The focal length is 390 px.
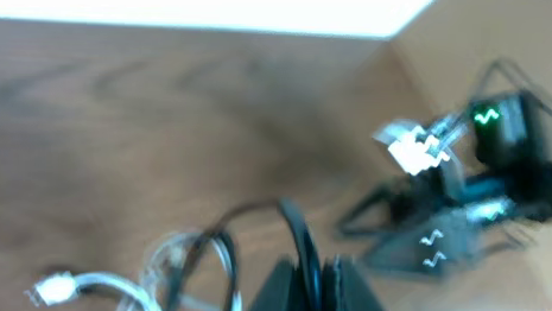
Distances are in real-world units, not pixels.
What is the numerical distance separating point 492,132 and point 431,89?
0.68m

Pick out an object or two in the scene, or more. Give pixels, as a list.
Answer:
- black cable (294, 226)
- white cable (100, 279)

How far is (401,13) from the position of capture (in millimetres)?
921

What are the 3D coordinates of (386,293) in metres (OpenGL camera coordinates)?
(0.167, -0.208, -0.572)

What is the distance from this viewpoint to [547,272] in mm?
876

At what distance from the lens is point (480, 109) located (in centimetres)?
35.7

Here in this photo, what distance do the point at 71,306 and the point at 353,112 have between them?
1.831ft

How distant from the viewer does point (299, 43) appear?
2.480 ft

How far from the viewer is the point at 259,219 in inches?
19.94

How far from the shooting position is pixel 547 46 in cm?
76.7

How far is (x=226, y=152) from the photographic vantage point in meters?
0.53

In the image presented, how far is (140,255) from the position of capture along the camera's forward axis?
40.5 centimetres

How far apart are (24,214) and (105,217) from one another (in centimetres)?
6.6

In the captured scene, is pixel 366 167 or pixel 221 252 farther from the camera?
pixel 366 167

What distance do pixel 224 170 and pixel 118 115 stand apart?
141 millimetres

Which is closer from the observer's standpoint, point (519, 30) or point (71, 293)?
point (71, 293)

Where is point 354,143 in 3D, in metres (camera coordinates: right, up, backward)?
(0.146, 0.023, -0.706)

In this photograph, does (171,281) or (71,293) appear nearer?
(71,293)
